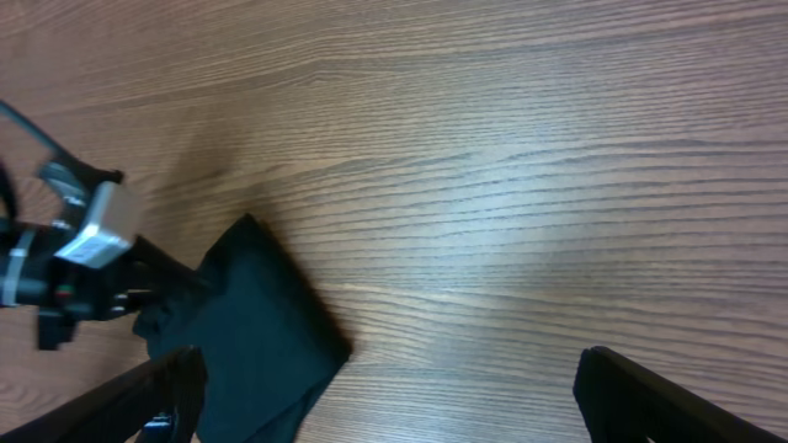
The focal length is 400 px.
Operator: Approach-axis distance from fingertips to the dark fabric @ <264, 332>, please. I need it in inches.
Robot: 8.8 in.
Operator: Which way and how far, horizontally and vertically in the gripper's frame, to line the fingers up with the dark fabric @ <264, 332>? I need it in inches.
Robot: 4.7 in left and 7.1 in down.
